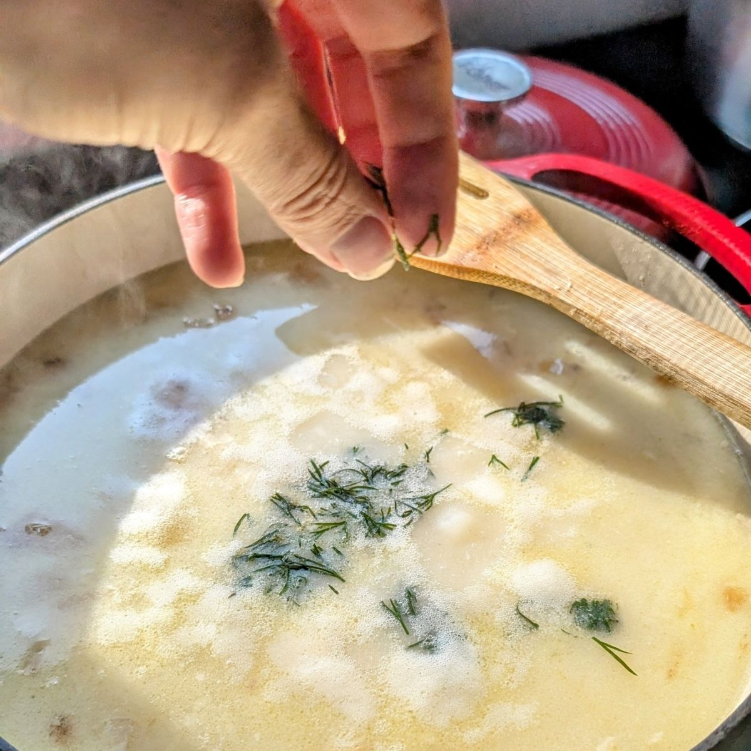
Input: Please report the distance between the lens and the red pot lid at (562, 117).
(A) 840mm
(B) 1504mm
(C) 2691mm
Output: A
